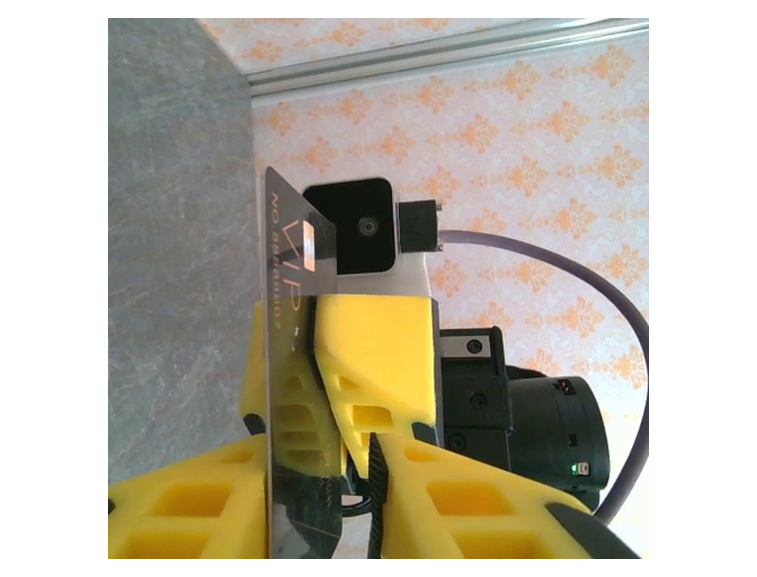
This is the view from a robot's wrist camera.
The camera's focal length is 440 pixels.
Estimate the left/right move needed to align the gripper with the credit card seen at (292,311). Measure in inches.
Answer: left: 0.3 inches
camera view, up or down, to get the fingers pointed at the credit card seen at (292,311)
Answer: up
